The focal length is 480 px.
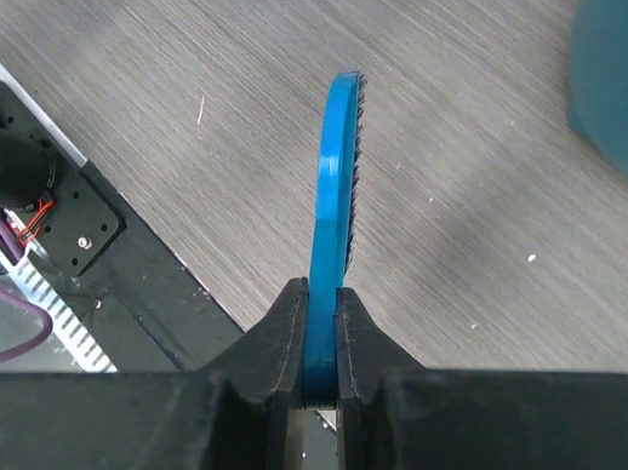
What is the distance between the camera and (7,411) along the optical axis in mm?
34

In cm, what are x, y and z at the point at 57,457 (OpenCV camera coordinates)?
(-1.7, 1.5, 3.1)

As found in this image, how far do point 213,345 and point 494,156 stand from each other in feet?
0.84

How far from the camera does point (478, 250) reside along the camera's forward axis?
33.3 cm

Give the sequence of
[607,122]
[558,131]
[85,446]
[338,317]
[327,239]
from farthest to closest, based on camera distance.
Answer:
[558,131] → [607,122] → [327,239] → [338,317] → [85,446]

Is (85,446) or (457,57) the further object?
(457,57)

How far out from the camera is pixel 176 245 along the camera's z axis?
39.3cm

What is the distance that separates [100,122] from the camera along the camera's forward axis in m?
0.42

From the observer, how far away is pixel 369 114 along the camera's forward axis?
35.7 cm

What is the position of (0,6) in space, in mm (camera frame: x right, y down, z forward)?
(-292, -213, 450)

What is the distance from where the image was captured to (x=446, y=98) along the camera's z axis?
1.125ft

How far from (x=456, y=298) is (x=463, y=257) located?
3.0 cm

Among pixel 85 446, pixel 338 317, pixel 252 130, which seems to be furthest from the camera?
pixel 252 130

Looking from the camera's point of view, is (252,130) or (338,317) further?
(252,130)

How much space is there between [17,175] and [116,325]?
5.55 inches

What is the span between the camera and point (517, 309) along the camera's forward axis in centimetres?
32.4

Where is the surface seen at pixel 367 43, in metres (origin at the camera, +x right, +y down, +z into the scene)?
(0.041, -0.146, 0.360)

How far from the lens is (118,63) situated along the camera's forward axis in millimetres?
415

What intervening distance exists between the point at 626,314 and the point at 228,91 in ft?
1.10

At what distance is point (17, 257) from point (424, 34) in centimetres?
39.6

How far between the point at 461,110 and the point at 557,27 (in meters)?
0.09

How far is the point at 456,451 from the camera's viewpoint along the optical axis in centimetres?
3.1

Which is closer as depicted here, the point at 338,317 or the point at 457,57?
the point at 338,317
